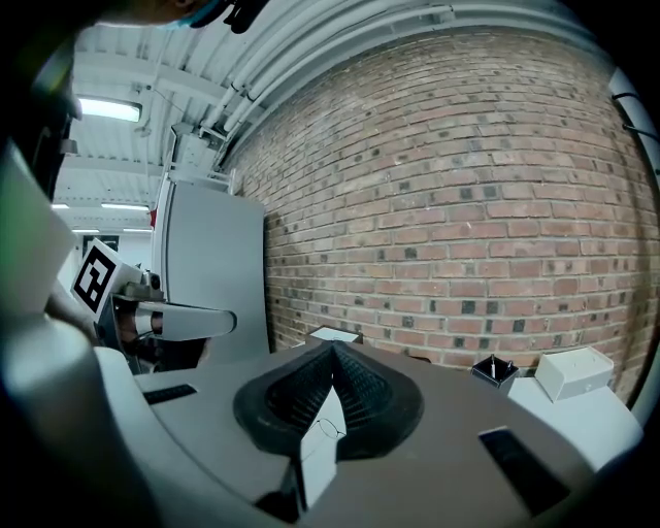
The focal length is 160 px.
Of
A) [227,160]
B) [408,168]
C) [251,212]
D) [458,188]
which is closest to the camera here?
[458,188]

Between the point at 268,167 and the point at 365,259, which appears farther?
the point at 268,167

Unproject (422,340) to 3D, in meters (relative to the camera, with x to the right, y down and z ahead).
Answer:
(0.305, 0.261, 0.460)

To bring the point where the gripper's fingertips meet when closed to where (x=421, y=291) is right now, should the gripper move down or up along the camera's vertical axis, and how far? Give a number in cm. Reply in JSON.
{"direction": "down", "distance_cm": 3.4}

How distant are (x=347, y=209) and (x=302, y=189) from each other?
1.023ft

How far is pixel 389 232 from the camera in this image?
0.52m

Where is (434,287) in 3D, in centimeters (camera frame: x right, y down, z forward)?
(32.4, 7.1, 44.3)

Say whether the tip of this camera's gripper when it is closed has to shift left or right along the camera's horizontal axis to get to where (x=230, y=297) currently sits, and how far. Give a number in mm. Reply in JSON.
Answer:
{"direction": "left", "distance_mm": 507}

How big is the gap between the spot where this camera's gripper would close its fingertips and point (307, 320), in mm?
698

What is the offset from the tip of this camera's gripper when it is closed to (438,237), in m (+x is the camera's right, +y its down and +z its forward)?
(0.341, -0.139, 0.327)

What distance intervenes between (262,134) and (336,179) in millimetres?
1077

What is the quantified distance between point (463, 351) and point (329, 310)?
21.15 inches

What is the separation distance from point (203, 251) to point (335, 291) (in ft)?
2.05

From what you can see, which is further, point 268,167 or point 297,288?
point 268,167

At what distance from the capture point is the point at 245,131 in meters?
1.25

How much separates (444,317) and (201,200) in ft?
3.54

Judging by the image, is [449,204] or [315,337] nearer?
[449,204]

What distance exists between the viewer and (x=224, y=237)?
66.4cm

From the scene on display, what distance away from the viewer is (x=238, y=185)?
123.2 centimetres

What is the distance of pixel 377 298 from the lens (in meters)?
0.55

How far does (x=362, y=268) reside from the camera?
58.6 cm

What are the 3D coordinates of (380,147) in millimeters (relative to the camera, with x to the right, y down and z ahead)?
(187, -470, 524)

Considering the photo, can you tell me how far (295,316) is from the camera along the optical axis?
0.81 metres

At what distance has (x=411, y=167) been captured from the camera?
46.4 cm

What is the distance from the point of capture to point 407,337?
488 mm

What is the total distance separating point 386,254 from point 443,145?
44.6 cm

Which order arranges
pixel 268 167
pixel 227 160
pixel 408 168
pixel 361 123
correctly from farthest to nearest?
pixel 227 160 → pixel 268 167 → pixel 361 123 → pixel 408 168
